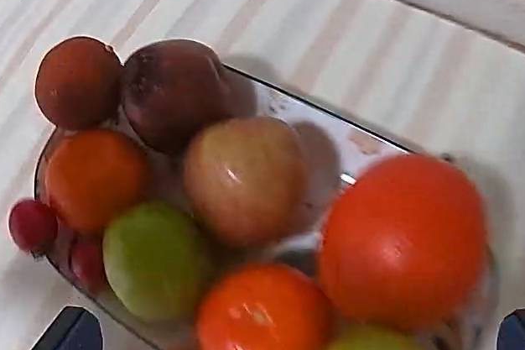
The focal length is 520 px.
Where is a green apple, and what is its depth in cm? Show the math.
Location: (155, 263)
Edge pixels: (142, 204), (171, 320)
Span in pixels = sqrt((171 - 142)^2 + (320 - 204)^2) = 120 px
Actual span: about 5.8 cm
Distance = focal length * actual span / span in pixels = 520 * 5.8 / 120 = 25.1 cm
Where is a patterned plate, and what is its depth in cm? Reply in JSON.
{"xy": [369, 143], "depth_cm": 28.4}
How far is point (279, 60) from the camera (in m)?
0.342
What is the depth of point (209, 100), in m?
0.271
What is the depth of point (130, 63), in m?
0.274
